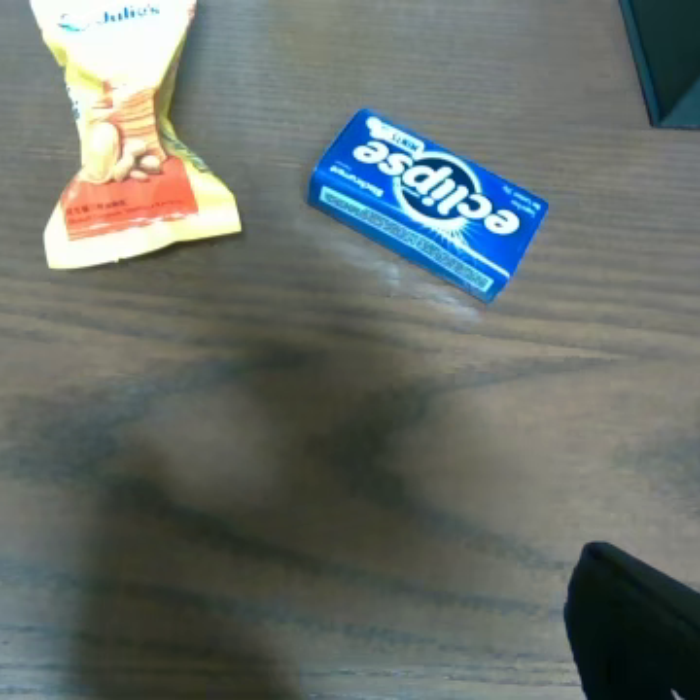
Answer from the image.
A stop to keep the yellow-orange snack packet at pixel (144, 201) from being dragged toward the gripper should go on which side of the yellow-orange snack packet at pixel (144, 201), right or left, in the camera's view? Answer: right
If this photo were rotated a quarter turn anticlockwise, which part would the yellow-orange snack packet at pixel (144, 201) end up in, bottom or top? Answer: bottom
